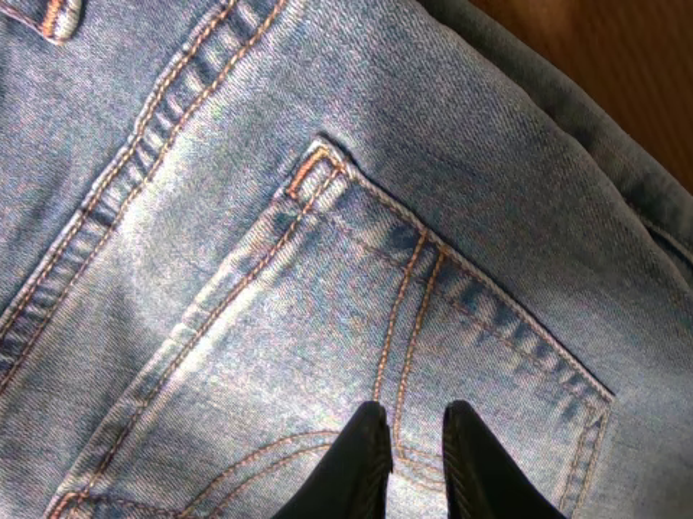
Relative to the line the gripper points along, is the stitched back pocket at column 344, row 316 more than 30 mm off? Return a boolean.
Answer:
False
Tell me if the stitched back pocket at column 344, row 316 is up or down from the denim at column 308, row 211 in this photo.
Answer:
down
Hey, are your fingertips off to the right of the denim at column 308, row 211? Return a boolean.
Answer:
True
